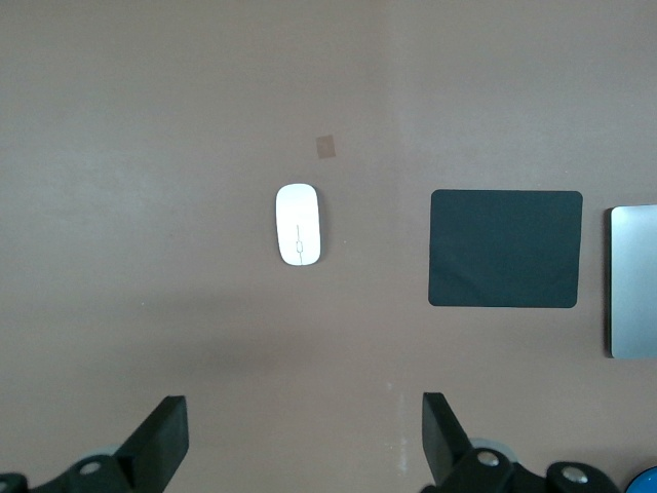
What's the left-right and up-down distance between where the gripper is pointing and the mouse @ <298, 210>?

36 mm to the left and 84 mm up

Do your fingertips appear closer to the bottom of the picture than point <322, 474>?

no

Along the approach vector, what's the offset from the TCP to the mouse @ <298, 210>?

about 385 mm

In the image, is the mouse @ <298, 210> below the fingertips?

no

